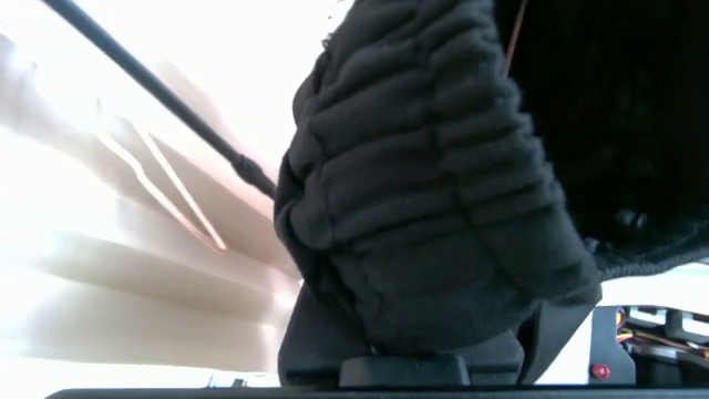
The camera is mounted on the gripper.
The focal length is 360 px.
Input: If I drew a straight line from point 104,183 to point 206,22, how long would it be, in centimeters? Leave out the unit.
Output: 37.3
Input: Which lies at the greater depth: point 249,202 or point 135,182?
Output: point 249,202
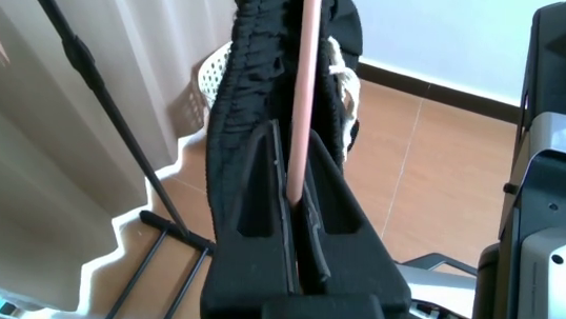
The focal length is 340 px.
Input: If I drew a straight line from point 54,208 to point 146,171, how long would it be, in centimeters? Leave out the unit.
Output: 29.5
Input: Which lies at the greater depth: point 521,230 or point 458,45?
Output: point 458,45
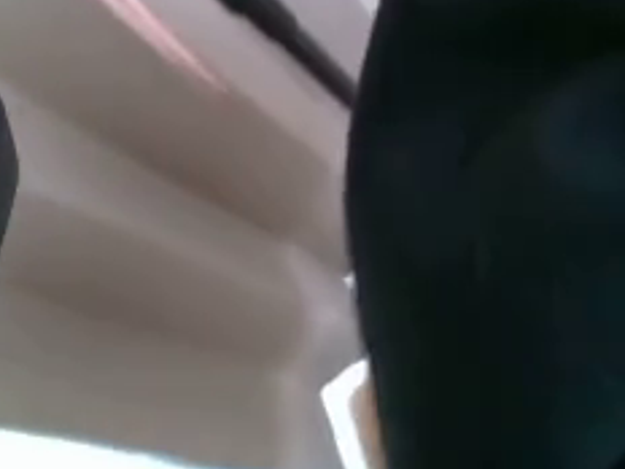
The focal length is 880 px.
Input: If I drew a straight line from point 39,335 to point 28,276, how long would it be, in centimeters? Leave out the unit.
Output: 5.9
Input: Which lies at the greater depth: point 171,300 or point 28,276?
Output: point 171,300
